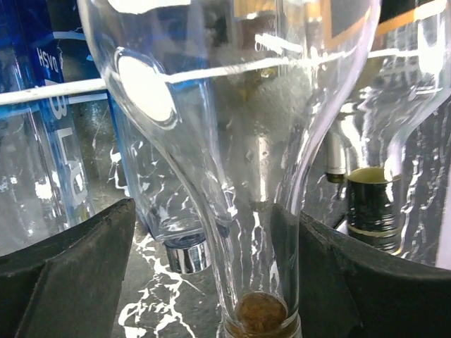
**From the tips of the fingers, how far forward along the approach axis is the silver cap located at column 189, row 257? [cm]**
0.7cm.

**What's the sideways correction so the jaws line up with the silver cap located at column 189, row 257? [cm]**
1.2cm left.

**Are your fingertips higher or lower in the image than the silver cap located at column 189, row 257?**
Higher.

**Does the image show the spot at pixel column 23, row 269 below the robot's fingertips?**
Yes.

